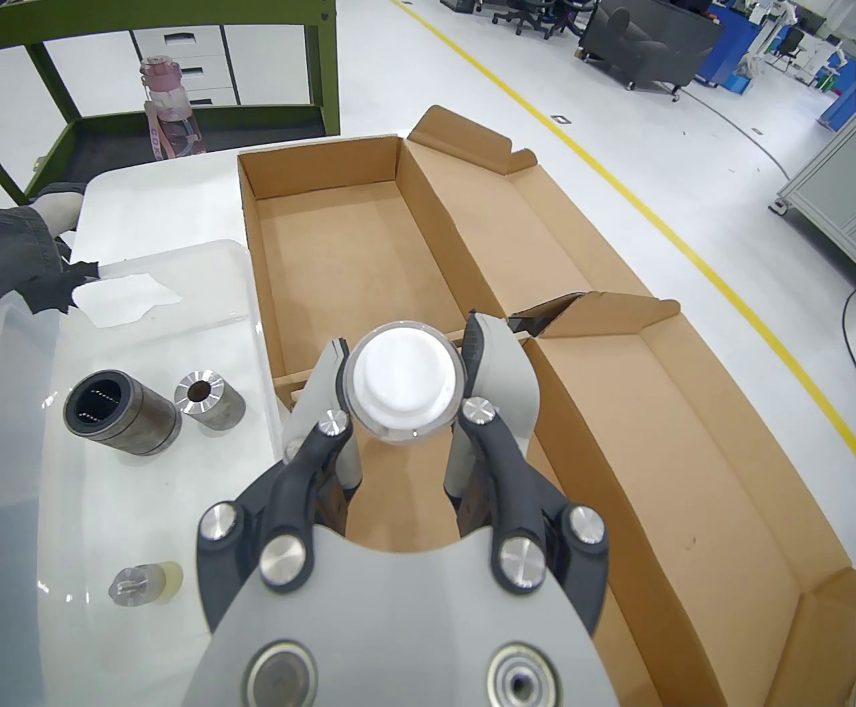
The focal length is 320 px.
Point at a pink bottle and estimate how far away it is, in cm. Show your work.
Position in the image: (174, 131)
Edges: (146, 111), (189, 102)
Apparent size = sqrt((189 - 146)^2 + (111 - 102)^2) = 44 px
Actual size ≈ 9.4 cm
Distance = focal length * actual size / apparent size = 320 * 9.4 / 44 = 68.4 cm
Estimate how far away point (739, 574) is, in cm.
23.1
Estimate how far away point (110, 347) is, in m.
0.306
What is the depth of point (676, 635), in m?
0.197
